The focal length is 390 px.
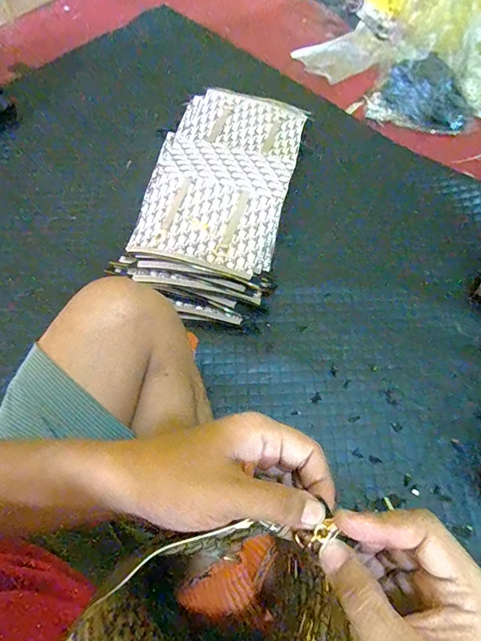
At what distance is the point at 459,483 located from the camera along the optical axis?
1.854 ft

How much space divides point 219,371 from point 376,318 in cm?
29.7

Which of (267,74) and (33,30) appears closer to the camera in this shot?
(267,74)

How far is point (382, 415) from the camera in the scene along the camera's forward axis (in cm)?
61.6

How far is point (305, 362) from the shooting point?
64.1 centimetres

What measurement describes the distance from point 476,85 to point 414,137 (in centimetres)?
19.7

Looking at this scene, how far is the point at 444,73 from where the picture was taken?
0.890 metres

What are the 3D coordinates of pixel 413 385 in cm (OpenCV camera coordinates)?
(28.4, 10.7, 64.7)

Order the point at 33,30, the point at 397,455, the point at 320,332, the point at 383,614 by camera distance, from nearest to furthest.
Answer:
the point at 383,614
the point at 397,455
the point at 320,332
the point at 33,30

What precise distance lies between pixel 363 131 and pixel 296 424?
716 mm

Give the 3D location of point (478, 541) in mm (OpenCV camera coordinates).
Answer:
(325, 302, 537)

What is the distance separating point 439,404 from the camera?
24.80 inches

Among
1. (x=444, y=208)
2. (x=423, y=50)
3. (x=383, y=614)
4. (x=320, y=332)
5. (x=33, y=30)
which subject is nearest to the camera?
(x=383, y=614)

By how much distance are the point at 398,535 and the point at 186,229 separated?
1.806ft

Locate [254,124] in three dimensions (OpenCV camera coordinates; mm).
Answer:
(28, -401, 806)

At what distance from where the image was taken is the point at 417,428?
1.995 feet

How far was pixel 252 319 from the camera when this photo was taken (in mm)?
657

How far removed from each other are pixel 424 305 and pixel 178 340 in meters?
0.484

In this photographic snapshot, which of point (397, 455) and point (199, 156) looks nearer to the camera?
point (397, 455)

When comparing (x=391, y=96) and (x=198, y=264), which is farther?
(x=391, y=96)

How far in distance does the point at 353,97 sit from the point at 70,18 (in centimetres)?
86.7

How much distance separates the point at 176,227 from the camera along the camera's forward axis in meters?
0.660

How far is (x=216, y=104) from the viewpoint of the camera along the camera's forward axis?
83.5cm
